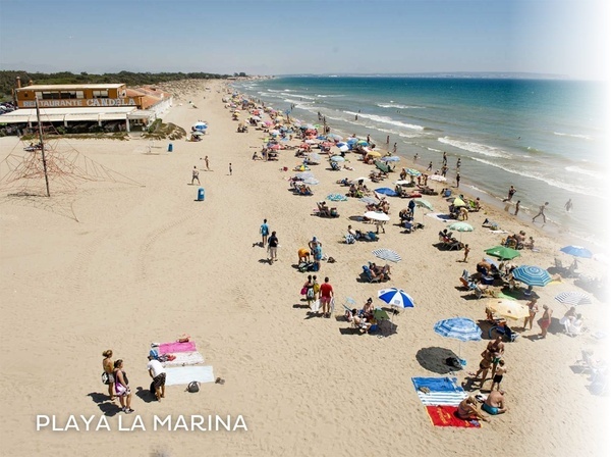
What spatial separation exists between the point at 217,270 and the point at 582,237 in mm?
17215

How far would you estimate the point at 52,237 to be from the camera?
1656 centimetres

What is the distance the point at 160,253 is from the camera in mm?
15609

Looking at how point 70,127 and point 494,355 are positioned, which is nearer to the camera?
point 494,355

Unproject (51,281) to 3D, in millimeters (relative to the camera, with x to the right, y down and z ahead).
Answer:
(-7969, 1645, 13258)

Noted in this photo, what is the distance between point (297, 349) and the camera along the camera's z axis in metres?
10.6

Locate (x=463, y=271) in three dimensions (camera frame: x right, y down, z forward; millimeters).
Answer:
(5687, 1554, 15180)

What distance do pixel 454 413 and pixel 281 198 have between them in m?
16.2

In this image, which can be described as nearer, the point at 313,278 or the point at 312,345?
the point at 312,345

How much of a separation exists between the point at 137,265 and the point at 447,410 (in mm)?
10739

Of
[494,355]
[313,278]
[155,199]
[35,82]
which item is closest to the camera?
[494,355]

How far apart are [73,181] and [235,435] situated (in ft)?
67.2

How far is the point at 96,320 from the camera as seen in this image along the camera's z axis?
1123 cm

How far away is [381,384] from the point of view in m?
9.55

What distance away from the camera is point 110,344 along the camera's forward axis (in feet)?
33.5

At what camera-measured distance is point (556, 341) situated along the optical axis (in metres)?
11.7

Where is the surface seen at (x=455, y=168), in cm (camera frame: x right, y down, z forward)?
(1156, -458, 3253)

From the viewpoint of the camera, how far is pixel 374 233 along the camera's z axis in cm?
1878

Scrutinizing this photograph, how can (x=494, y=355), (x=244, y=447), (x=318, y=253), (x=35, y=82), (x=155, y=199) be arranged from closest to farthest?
(x=244, y=447), (x=494, y=355), (x=318, y=253), (x=155, y=199), (x=35, y=82)

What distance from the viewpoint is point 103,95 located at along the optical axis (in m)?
42.2

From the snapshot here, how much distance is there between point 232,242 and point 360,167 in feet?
55.5

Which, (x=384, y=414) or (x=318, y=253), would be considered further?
(x=318, y=253)

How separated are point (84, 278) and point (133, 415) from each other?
691 centimetres
